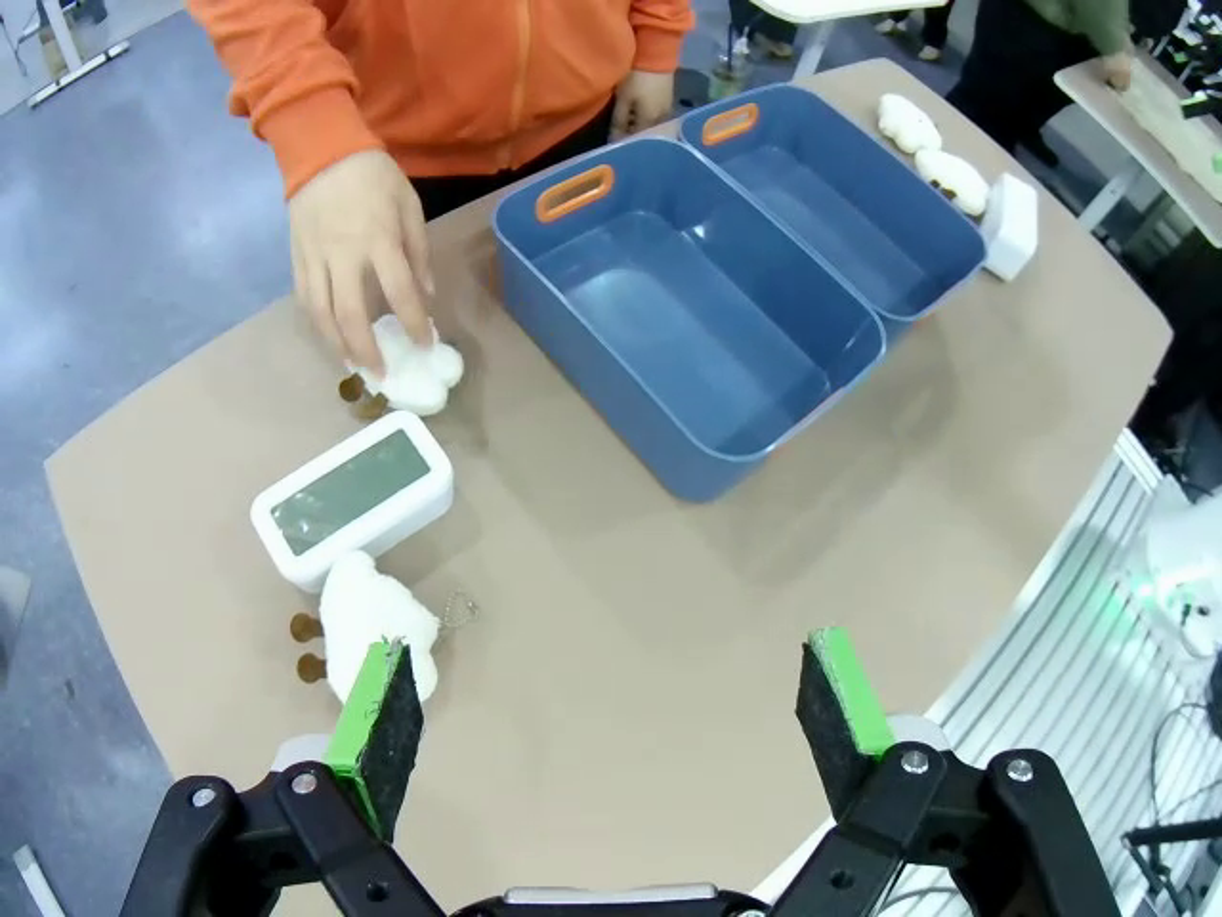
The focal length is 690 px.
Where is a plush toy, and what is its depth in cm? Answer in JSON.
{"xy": [367, 606], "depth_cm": 40.5}
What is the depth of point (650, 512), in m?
0.514
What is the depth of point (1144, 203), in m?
2.333
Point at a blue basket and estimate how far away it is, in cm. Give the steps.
Pixel: (694, 323)
Edge pixels: (560, 167), (795, 428)
Size in pixels = sqrt((795 - 560)**2 + (428 - 167)**2) = 351 px
Real size ~ 28.9 cm
Depth = focal length * real size / size in pixels = 690 * 28.9 / 351 = 56.8 cm
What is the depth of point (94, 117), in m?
1.806
